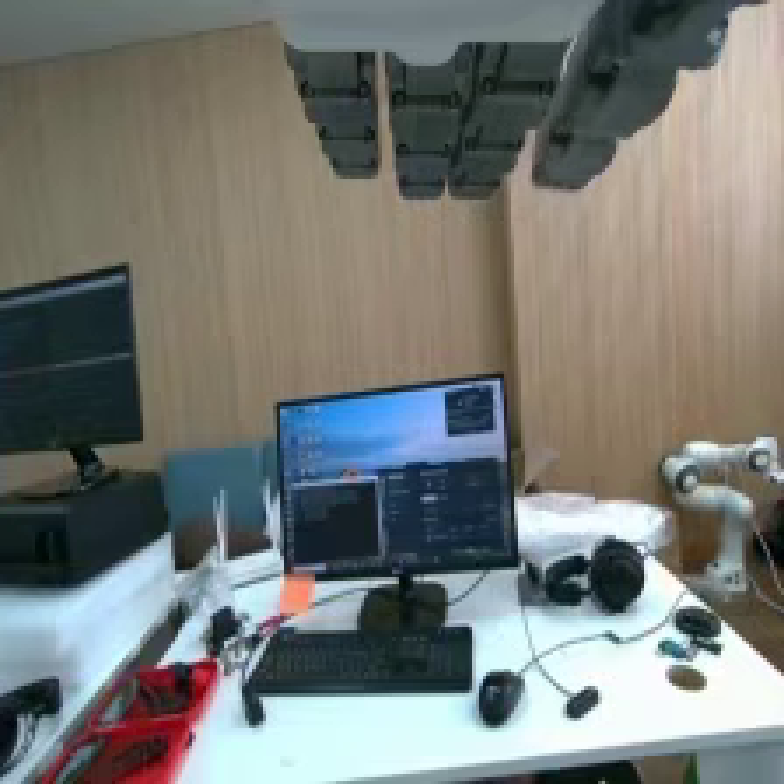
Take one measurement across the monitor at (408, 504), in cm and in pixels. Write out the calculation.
Physical size ~ 52.2 cm
Endpoints: (284, 515), (511, 496)
Size in pixels = sqrt((511 - 284)**2 + (515 - 496)**2) = 228 px
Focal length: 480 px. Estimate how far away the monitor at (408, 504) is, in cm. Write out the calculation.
Distance = focal length * physical size / size in pixels = 480 * 52.2 / 228 = 109.9 cm
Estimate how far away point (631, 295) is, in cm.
255.3
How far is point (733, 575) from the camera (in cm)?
244.2
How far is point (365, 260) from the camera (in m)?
2.83
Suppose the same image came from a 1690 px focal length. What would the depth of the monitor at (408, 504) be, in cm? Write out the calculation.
Distance = focal length * physical size / size in pixels = 1690 * 52.2 / 228 = 386.9 cm
